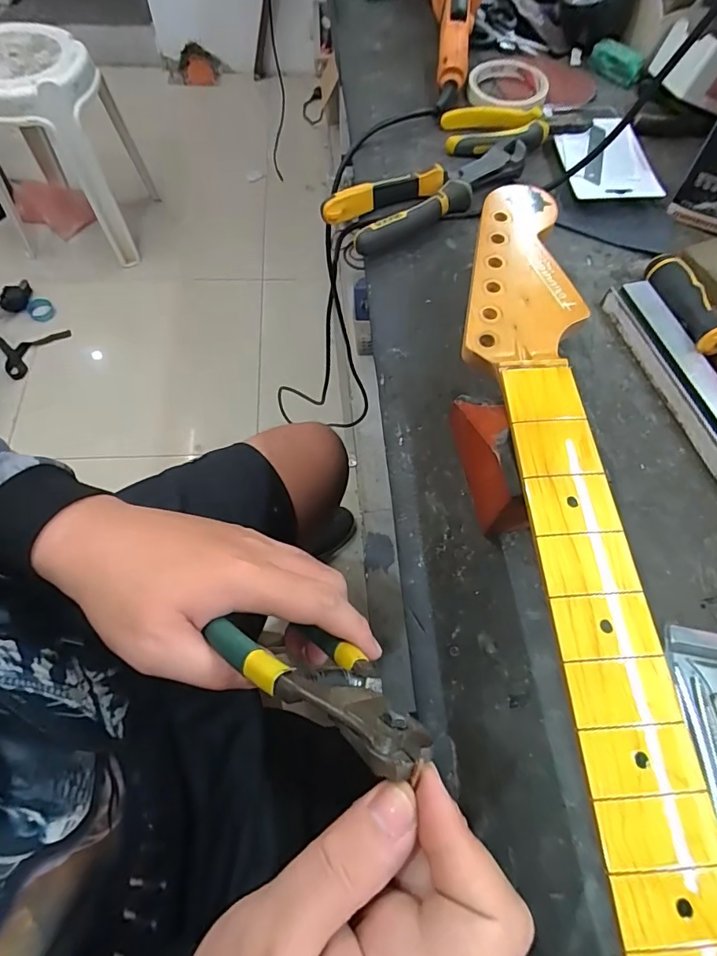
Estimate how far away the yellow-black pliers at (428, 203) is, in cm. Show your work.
Edge pixels: (325, 222), (524, 162)
Real size across the view ≈ 19.5 cm
Apparent size = sqrt((524 - 325)^2 + (222 - 162)^2) = 208 px
Focal length ≈ 470 px
Distance from the camera = focal length * real size / apparent size = 470 * 19.5 / 208 = 44.1 cm
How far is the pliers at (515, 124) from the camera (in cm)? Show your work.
Edge pixels: (439, 124), (592, 124)
Real size across the view ≈ 16.1 cm
Apparent size = 592 - 439 = 153 px
Distance from the camera = focal length * real size / apparent size = 470 * 16.1 / 153 = 49.5 cm
